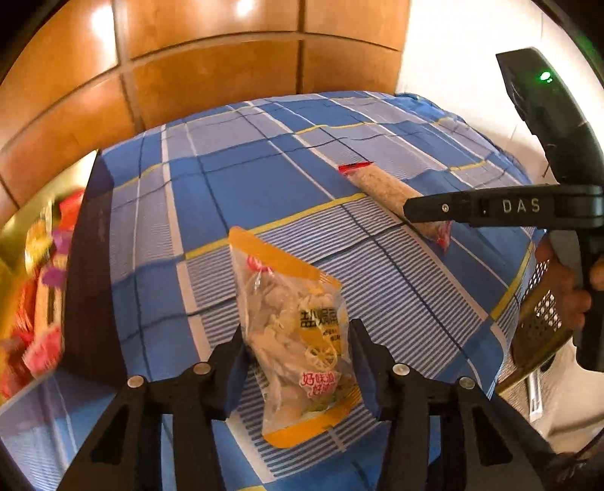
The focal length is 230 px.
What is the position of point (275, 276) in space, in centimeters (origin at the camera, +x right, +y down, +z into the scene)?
(-1.2, 0.6, 11.0)

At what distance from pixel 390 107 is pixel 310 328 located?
0.551 m

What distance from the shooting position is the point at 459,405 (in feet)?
0.166

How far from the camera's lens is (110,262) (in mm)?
147

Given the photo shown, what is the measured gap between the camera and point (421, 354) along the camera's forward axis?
0.384 ft

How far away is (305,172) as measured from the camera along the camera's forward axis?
0.227 metres

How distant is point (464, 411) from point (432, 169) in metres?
0.298

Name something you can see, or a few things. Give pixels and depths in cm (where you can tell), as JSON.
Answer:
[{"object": "yellow snack bag", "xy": [293, 333], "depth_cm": 9.7}, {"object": "snack box", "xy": [90, 271]}]

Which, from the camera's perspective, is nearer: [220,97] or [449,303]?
[449,303]

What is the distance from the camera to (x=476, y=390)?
0.178ft

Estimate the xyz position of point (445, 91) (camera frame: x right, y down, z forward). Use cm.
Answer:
(44.3, -52.4, 45.5)

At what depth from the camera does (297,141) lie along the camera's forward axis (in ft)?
0.895

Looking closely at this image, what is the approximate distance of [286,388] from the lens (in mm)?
87

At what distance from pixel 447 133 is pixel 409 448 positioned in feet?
1.796

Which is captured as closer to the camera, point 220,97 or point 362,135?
point 362,135

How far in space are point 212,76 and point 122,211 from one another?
37.0 centimetres

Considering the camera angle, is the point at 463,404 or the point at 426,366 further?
the point at 426,366

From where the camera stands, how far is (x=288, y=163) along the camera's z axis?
23.7 centimetres
